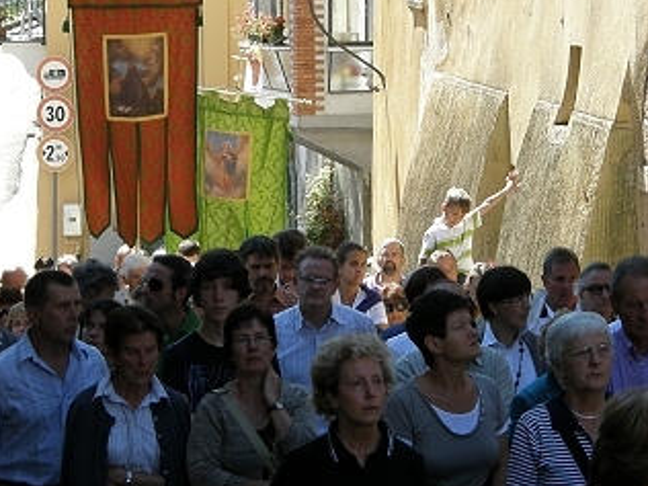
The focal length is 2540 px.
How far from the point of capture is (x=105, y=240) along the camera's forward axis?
47.2 m

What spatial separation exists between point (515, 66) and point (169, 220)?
3533 millimetres

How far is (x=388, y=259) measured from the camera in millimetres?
16330

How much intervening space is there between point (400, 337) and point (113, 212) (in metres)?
13.7

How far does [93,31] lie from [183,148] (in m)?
1.44

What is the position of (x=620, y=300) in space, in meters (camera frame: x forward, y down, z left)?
(8.63, 0.20, -1.01)

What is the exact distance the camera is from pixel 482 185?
23.9 m

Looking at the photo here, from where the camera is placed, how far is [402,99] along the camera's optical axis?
2941 cm

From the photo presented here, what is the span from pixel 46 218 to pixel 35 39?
3519 mm

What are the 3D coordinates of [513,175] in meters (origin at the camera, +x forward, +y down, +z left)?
(21.77, -0.58, -1.63)

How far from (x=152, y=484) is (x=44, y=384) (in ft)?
3.27

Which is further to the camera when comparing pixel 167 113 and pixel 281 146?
pixel 281 146

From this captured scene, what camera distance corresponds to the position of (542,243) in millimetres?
20488

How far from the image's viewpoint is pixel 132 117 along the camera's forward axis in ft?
71.7

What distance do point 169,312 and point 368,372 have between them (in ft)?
13.4

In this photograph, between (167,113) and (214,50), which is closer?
(167,113)

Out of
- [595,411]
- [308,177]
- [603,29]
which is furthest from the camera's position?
[308,177]

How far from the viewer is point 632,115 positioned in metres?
18.7

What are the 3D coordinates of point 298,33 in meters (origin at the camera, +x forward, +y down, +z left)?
(31.82, -2.63, 0.32)

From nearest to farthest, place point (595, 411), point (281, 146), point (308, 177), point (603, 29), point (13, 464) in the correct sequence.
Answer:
point (595, 411)
point (13, 464)
point (603, 29)
point (281, 146)
point (308, 177)

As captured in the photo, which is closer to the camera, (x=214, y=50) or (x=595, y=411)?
(x=595, y=411)

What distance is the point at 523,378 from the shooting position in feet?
30.6

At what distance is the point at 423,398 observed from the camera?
322 inches
